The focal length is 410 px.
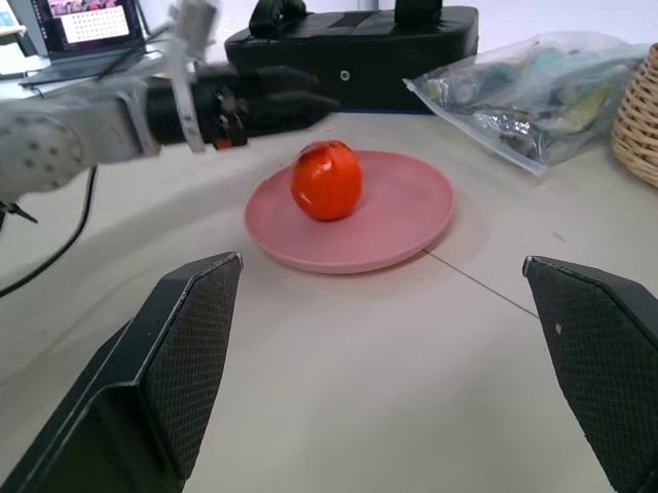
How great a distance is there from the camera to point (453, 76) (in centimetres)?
52.8

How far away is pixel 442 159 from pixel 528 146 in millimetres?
93

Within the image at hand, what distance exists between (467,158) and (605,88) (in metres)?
0.158

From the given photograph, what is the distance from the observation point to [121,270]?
0.393 meters

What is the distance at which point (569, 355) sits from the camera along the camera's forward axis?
8.5 centimetres

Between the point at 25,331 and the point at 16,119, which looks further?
the point at 25,331

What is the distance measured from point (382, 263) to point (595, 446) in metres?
0.259

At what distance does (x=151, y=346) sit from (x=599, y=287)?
0.080 meters

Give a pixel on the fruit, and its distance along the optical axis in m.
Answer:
(326, 182), 0.368 m

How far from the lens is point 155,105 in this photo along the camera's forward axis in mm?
310

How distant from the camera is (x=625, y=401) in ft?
0.221

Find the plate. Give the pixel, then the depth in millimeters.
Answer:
(403, 205), 407 millimeters

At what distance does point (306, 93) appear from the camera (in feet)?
1.094

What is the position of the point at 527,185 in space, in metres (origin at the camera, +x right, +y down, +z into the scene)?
(0.212, -0.062, 0.417)

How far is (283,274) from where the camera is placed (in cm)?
36.0

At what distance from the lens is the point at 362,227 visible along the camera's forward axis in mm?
389

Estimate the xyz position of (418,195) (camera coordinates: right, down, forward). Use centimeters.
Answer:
(9.8, -5.1, 41.7)

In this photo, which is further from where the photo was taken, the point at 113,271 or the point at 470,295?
the point at 113,271

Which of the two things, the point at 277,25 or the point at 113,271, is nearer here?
the point at 113,271
